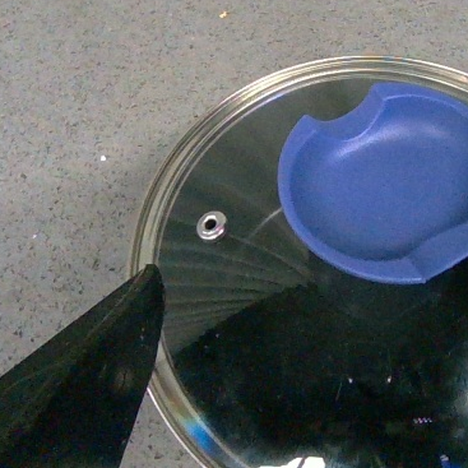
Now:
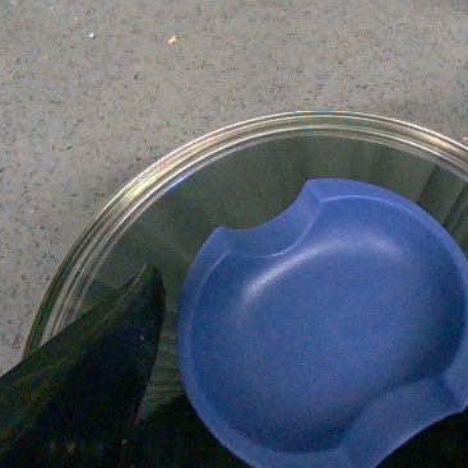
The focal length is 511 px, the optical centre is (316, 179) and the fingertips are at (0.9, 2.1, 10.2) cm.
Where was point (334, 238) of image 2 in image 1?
[393, 127]
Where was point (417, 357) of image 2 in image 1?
[461, 208]
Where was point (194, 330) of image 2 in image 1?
[291, 188]
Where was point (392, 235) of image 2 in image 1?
[440, 124]
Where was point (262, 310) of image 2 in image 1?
[339, 175]
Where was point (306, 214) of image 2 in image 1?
[373, 109]
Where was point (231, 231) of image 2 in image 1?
[315, 120]
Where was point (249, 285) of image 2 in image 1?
[330, 158]
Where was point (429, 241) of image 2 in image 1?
out of view
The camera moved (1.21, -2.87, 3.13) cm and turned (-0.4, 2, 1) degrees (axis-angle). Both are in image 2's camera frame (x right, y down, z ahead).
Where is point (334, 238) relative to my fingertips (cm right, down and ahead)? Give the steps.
Match in image 1: (393, 127)
Lens distortion: small
Corrected for the turn = (393, 127) rotated by (0.4, -2, -1) degrees = (374, 122)
Shift in y = 122 − 238 = -116 px
Pixels from centre = 122 − 179 = -57 px
Depth = (focal length × move down − pixels from centre × move ahead) / shift = (511 × (-2.87) − (-57) × 3.13) / (-116) = (-1466.57 − (-178.41)) / (-116) = -1288.16 / (-116) = 11.1 cm
Right of the camera = (x − centre x) × depth / focal length = (334 − 316) × 11.1 / 511 = 0.4 cm
Down from the camera = (y − centre y) × depth / focal length = (238 − 179) × 11.1 / 511 = 1.3 cm
Offset = (right, down, depth) − fingertips = (0.4, 1.3, 11.1) − (0.9, 2.1, 10.2) = (-0.5, -0.8, 0.9) cm
Between the fingers? maybe
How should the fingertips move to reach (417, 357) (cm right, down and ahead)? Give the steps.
Match in image 1: (461, 208)
Lens distortion: small
Corrected for the turn = (461, 208) rotated by (0.4, -2, -1) degrees = (442, 202)
Shift in y = 202 − 357 = -155 px
Pixels from centre = 202 − 179 = 23 px
Depth = (focal length × move down − pixels from centre × move ahead) / shift = (511 × (-2.87) − 23 × 3.13) / (-155) = (-1466.57 − 71.99) / (-155) = -1538.56 / (-155) = 9.9 cm
Right of the camera = (x − centre x) × depth / focal length = (417 − 316) × 9.9 / 511 = 2.0 cm
Down from the camera = (y − centre y) × depth / focal length = (357 − 179) × 9.9 / 511 = 3.4 cm
Offset = (right, down, depth) − fingertips = (2.0, 3.4, 9.9) − (0.9, 2.1, 10.2) = (1.1, 1.3, -0.3) cm
Between the fingers? maybe
